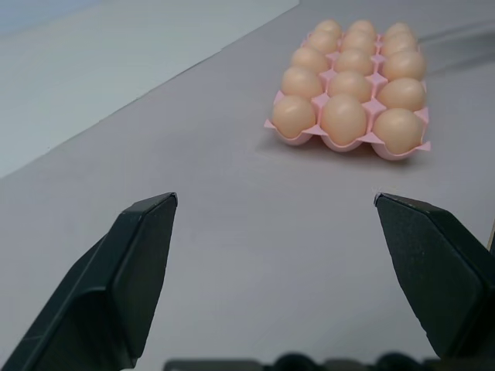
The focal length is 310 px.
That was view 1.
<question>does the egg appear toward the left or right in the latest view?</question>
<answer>right</answer>
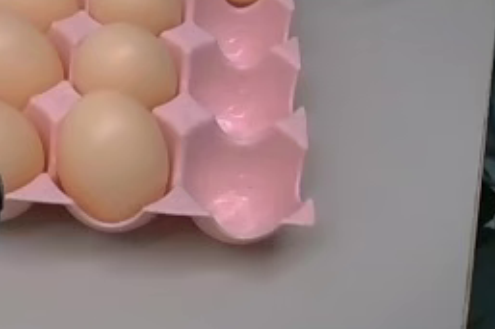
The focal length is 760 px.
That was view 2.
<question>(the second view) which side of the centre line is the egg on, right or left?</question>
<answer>left</answer>
